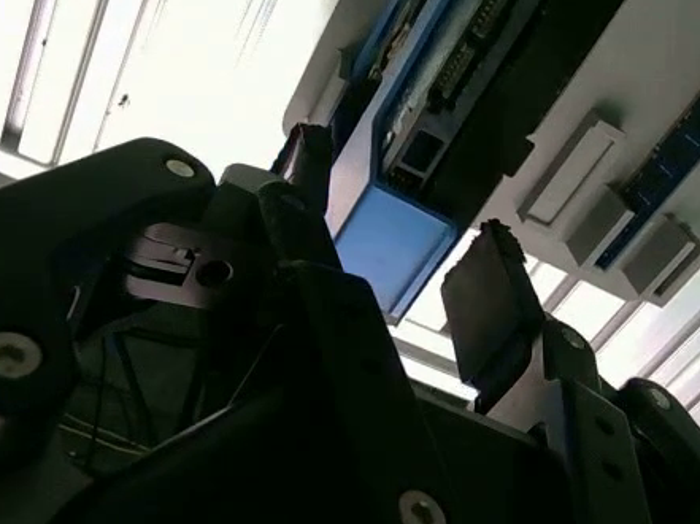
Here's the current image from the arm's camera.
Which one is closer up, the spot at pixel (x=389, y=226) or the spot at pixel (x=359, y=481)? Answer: the spot at pixel (x=359, y=481)
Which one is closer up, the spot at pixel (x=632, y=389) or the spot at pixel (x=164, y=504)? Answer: the spot at pixel (x=164, y=504)
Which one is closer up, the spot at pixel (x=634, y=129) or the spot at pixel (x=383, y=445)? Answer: the spot at pixel (x=383, y=445)
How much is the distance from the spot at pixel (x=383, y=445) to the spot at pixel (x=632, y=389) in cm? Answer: roughly 6.7 centimetres
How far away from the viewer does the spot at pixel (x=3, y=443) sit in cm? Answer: roughly 6.0 centimetres
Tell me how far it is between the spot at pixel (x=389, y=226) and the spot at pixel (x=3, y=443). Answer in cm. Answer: roughly 8.5 centimetres
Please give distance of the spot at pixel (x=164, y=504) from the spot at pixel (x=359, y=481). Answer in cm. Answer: roughly 2.0 centimetres
